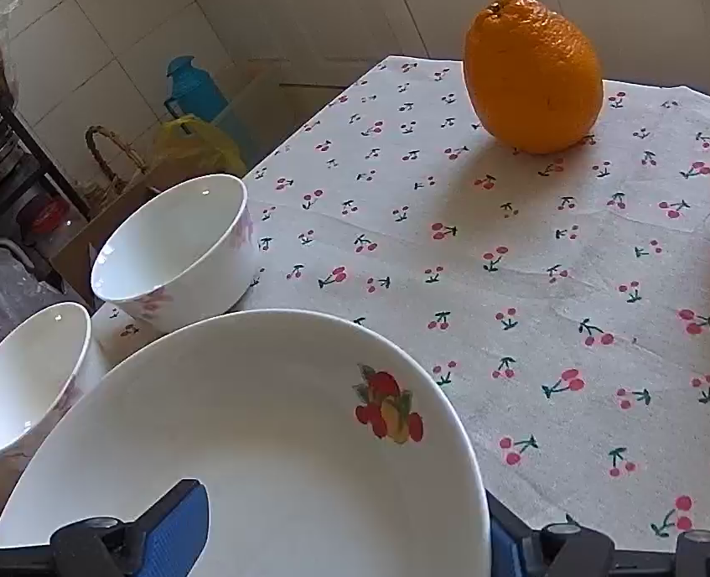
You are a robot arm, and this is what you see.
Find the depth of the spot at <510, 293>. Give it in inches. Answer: roughly 11.6 inches
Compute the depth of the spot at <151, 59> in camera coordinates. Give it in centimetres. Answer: roughly 174.8 centimetres
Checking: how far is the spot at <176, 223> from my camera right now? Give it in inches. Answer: roughly 15.8 inches
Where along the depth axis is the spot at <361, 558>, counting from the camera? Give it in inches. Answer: roughly 5.5 inches
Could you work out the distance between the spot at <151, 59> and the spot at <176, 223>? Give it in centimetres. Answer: roughly 158.1 centimetres
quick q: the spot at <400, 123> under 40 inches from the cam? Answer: yes
